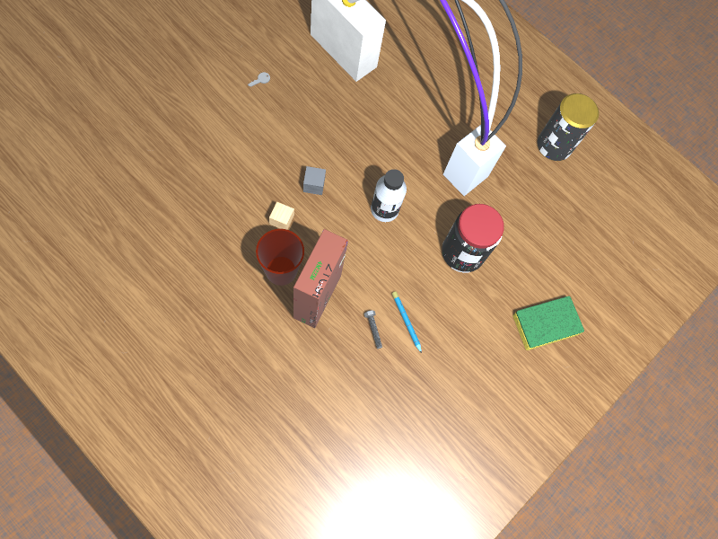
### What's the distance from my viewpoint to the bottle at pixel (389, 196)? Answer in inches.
Measured from the camera, the bottle at pixel (389, 196) is 43 inches away.

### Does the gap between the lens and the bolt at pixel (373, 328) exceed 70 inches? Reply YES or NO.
NO

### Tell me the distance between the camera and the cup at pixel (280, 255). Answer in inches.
In this image, the depth of the cup at pixel (280, 255) is roughly 44 inches.

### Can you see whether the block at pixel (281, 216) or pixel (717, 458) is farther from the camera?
In terms of distance to the camera, between the block at pixel (281, 216) and pixel (717, 458) the larger belongs to pixel (717, 458).

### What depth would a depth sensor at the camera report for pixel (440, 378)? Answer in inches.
The depth of pixel (440, 378) is 43 inches.

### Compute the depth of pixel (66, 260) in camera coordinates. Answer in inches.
The estimated depth of pixel (66, 260) from the camera is 43 inches.

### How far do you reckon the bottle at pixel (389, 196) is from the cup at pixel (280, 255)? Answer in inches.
The Euclidean distance from the bottle at pixel (389, 196) to the cup at pixel (280, 255) measures 8 inches.

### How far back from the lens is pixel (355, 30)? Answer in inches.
The camera depth at pixel (355, 30) is 45 inches.

